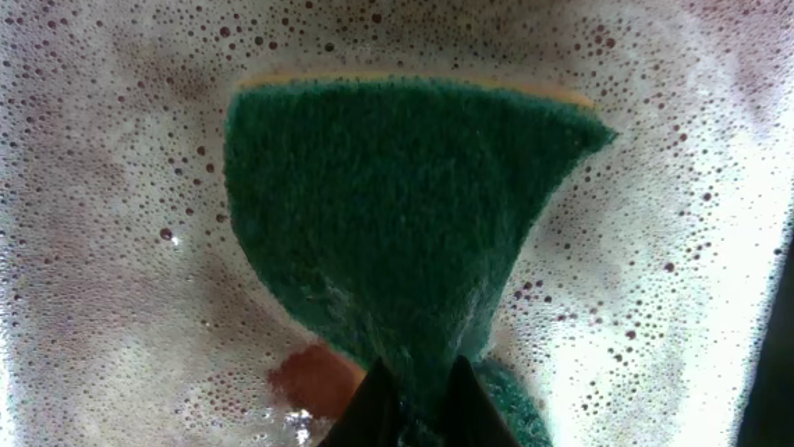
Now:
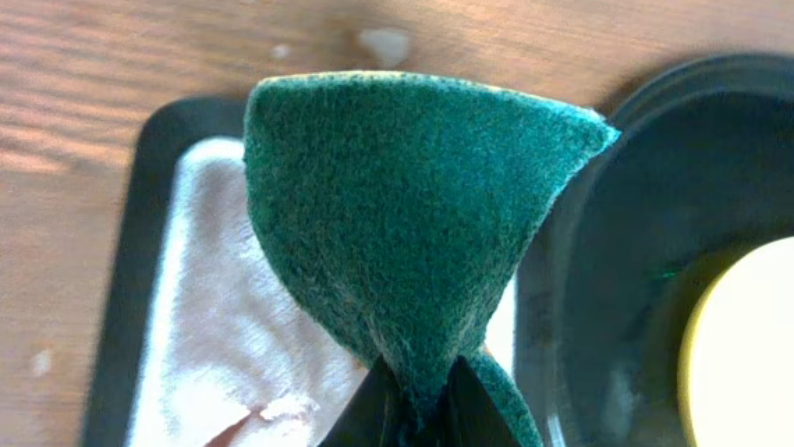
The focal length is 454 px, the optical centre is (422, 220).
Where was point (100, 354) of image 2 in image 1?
out of view
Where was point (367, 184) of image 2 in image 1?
moved
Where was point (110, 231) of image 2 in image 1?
out of view
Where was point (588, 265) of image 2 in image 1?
out of view
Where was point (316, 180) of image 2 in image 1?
moved
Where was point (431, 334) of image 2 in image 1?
moved
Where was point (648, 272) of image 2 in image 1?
out of view
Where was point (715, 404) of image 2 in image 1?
out of view
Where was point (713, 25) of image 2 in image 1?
out of view
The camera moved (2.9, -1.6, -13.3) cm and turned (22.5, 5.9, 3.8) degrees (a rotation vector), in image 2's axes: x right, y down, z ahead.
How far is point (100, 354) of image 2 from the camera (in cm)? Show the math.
Same point in image 1: out of view, so can't triangulate
Depth by eye ≈ 19.5 cm
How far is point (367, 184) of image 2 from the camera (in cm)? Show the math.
Same point in image 1: it moved, so can't triangulate
Depth by eye ≈ 8.4 cm
